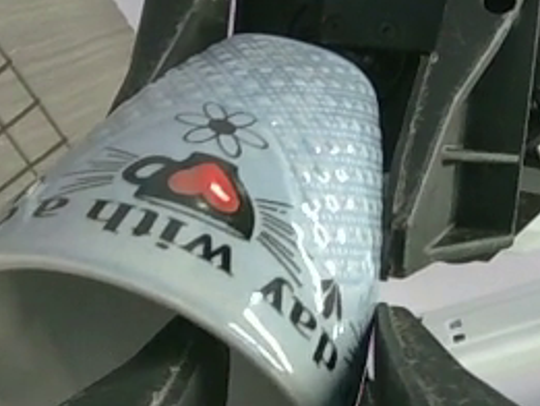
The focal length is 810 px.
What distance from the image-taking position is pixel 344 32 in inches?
8.89

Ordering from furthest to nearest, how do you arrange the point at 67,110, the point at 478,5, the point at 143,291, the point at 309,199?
1. the point at 67,110
2. the point at 478,5
3. the point at 309,199
4. the point at 143,291

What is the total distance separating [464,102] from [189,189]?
0.313 ft

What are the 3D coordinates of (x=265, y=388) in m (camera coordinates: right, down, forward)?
(-0.001, 0.029, 0.127)

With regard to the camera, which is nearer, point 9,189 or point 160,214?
point 160,214

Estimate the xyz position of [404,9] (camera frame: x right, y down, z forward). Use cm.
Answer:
(3.7, -5.3, 22.2)

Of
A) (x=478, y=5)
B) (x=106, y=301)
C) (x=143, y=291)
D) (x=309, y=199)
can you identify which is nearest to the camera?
(x=143, y=291)

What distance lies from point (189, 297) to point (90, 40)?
691mm

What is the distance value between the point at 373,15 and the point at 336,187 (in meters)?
0.10

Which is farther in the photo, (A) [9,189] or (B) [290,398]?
(A) [9,189]

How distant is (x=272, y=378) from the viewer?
107mm

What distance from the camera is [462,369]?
10.5 cm

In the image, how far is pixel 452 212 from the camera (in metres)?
0.20

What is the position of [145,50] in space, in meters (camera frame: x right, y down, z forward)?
(-0.030, -0.036, 0.198)

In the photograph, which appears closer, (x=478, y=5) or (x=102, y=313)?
(x=102, y=313)

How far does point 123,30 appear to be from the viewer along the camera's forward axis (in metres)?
0.81

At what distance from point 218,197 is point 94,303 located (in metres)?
0.04

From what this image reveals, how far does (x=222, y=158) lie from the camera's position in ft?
0.40

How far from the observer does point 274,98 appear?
14.1 cm

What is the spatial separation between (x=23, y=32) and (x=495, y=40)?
1.880 ft

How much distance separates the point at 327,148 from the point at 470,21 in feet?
0.23

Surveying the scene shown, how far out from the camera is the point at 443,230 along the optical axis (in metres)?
0.19

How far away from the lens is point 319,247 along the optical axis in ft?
0.40
